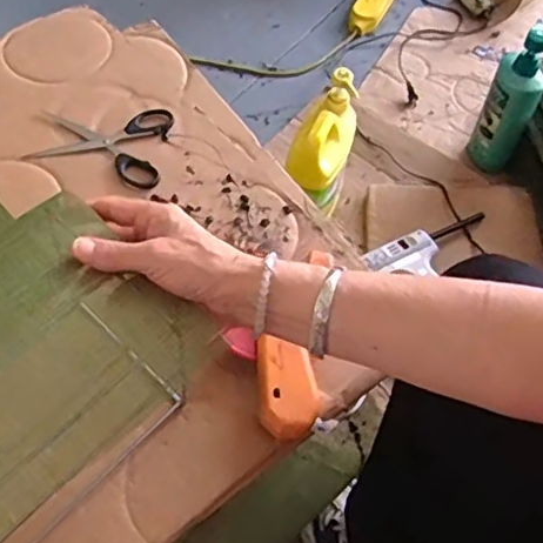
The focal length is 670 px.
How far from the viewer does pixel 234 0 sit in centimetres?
133.6

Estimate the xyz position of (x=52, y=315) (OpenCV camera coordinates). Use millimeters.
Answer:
(-138, 27, 423)

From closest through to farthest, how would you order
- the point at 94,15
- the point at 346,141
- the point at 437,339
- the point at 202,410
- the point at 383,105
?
the point at 437,339
the point at 202,410
the point at 94,15
the point at 346,141
the point at 383,105

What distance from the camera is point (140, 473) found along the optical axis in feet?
1.697

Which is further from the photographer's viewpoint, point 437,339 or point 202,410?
point 202,410

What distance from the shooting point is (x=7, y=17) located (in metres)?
1.303

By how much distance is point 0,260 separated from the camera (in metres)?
0.436

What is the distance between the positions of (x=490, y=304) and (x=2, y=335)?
0.291 meters

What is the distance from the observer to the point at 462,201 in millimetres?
1068

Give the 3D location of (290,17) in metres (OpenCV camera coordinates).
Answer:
(0.040, -0.519, 1.329)

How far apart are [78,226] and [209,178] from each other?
0.733ft

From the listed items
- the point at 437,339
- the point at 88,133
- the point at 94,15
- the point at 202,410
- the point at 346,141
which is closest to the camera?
the point at 437,339

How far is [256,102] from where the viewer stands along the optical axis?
3.935ft

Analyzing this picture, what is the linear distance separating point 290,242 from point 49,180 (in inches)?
9.60

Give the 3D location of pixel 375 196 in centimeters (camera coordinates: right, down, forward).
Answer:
(16.4, -11.9, 105.1)

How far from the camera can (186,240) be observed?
1.424 feet

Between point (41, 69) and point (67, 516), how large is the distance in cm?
46.5

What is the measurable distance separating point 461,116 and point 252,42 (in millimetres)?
431

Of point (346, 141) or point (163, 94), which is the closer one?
point (163, 94)

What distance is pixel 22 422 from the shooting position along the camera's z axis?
15.44 inches

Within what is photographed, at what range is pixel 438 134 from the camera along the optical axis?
1.189 metres

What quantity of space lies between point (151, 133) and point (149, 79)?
0.273 ft

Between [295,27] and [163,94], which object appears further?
[295,27]
